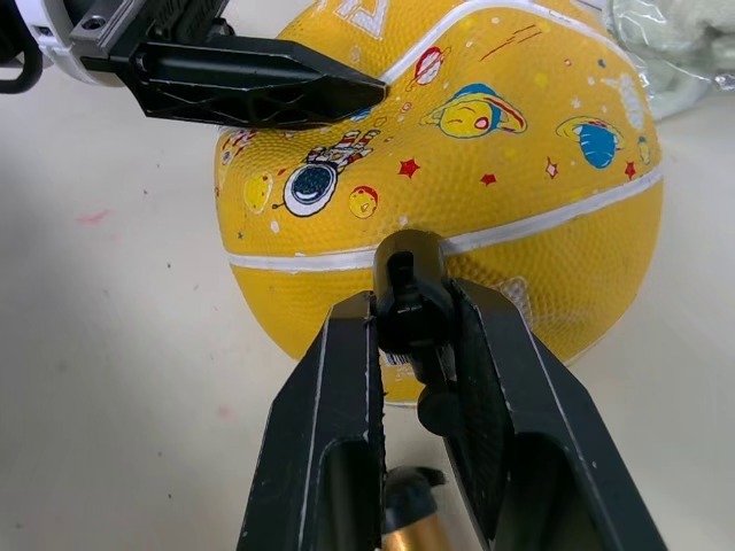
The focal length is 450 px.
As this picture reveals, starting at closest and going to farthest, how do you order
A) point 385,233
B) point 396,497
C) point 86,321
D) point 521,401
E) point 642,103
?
point 521,401 → point 385,233 → point 642,103 → point 396,497 → point 86,321

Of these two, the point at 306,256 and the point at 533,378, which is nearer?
the point at 533,378

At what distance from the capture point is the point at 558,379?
0.065m

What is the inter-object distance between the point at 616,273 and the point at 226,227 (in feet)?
0.414

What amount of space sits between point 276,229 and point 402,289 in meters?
0.056

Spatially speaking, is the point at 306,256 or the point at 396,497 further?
the point at 396,497

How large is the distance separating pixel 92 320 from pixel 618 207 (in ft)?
1.002

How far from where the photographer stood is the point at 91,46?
0.129 m

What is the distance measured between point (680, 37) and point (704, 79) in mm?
34

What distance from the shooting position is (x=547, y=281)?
12.3cm

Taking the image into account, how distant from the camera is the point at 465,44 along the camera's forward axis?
0.434ft

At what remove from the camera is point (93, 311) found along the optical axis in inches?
11.66

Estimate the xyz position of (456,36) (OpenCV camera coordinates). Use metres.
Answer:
(0.027, -0.071, 0.135)

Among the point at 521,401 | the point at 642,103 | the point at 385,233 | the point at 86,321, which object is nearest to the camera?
the point at 521,401

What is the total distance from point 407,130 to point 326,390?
87mm

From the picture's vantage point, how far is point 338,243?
12.4 cm

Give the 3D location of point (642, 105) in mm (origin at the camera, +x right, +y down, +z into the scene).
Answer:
(91, -55, 147)

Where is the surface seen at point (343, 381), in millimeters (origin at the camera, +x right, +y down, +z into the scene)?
(-3, 16, 67)

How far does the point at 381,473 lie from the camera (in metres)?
0.065

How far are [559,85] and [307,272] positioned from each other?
0.091 metres

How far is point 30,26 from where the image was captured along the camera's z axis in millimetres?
147

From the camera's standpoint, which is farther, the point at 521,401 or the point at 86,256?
the point at 86,256

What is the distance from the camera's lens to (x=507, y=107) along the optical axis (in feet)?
0.401
